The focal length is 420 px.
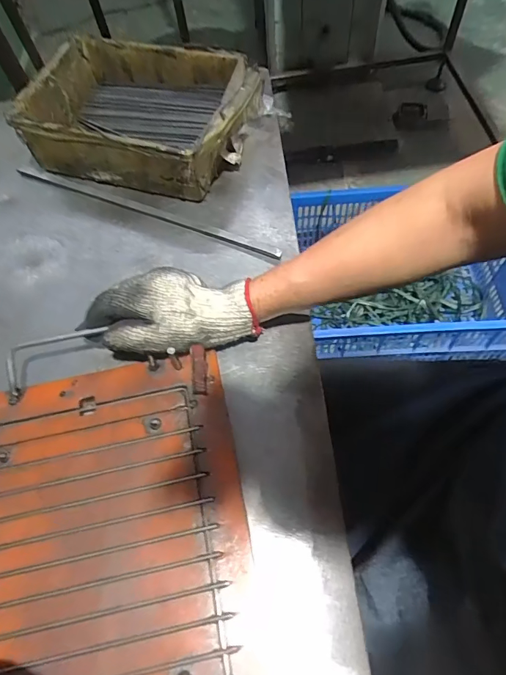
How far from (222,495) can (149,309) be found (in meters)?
0.167

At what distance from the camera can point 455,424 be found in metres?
0.433

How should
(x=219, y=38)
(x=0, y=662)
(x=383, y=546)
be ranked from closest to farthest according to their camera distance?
(x=0, y=662)
(x=383, y=546)
(x=219, y=38)

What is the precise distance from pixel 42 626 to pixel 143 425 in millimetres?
159

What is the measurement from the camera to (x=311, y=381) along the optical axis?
40.2 centimetres

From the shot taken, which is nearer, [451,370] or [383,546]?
[383,546]

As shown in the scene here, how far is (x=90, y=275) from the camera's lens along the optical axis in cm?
46.7

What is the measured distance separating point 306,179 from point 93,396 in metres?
1.369

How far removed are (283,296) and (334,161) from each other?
1.323m

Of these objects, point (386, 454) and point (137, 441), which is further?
point (386, 454)

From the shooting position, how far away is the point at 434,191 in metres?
0.322

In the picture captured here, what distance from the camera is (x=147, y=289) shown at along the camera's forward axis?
36.9 centimetres

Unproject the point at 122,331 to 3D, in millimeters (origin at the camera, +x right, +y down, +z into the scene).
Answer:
(-113, -5, 368)

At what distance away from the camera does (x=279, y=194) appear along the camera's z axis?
0.504 meters

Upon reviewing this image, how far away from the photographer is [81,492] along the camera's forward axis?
350mm

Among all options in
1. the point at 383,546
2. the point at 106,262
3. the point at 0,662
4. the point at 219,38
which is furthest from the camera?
the point at 219,38

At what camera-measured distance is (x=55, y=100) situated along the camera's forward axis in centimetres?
54.4

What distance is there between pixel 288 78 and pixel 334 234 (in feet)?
5.397

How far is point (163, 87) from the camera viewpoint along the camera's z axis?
0.574 m

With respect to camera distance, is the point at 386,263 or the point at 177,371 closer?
the point at 386,263

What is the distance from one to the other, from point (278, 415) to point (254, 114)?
39.3 centimetres

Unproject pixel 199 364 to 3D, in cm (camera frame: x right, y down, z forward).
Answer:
(-4.8, 2.4, 37.6)

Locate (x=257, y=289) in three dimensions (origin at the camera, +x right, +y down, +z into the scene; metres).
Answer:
(0.004, -0.043, 0.378)
